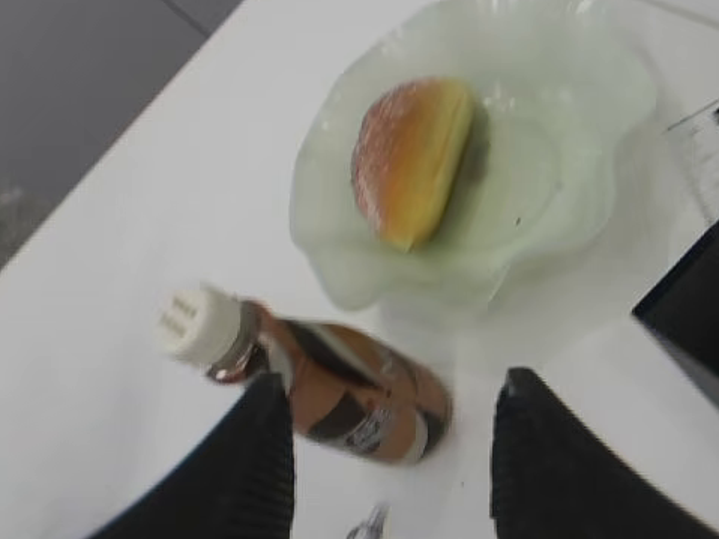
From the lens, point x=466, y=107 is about 43.8 cm away.
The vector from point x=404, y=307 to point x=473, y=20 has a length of 18.0 cm.
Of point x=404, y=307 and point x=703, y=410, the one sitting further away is point x=404, y=307.
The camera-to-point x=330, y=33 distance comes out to 60.5 cm.
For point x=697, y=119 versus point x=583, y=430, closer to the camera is point x=583, y=430.
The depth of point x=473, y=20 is 44.2 cm.
